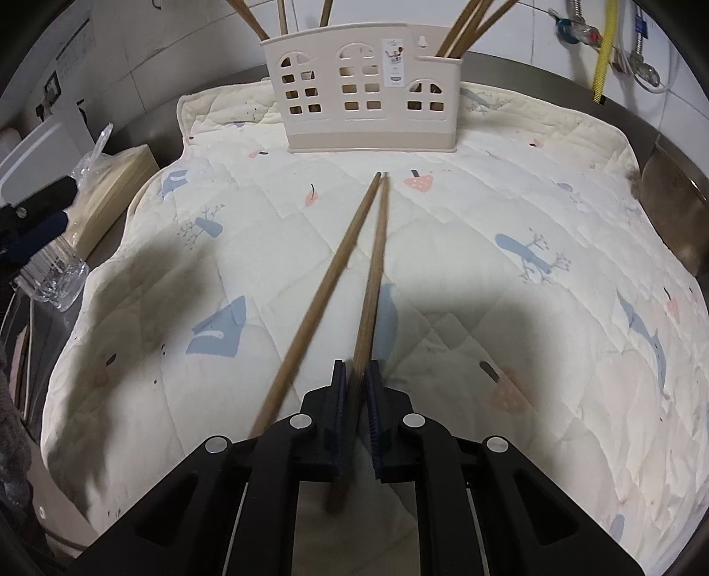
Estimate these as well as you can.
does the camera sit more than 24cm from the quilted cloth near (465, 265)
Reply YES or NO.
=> NO
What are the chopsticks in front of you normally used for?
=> They are used for picking up and eating food.
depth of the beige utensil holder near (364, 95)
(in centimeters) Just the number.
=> 20.7
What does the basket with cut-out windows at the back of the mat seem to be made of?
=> Plastic
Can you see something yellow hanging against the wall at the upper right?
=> Yes, a yellow hose-like tube hangs there.
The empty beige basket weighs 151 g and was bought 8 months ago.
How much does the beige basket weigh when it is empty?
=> 151 g
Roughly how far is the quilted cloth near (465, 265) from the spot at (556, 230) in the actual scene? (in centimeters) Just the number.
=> 10.1
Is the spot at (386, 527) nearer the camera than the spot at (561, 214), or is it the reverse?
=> spot at (386, 527)
